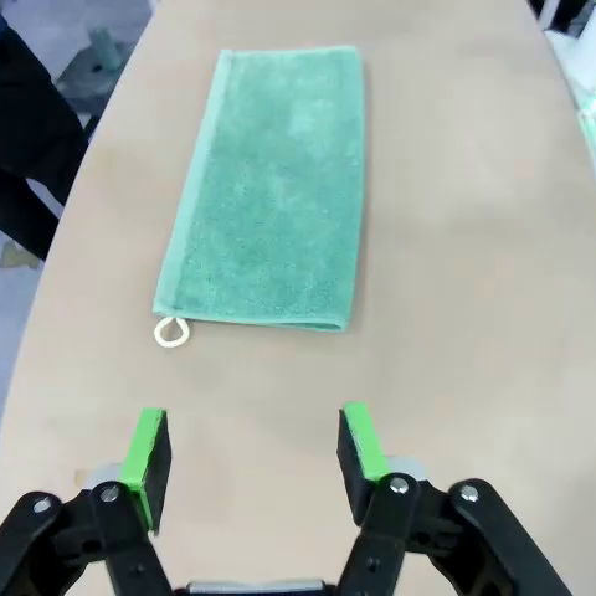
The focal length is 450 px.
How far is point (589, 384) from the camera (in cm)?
32.7
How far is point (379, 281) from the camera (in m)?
0.387
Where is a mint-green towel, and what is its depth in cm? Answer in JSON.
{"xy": [262, 251], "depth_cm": 40.6}
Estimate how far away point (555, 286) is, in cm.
36.3
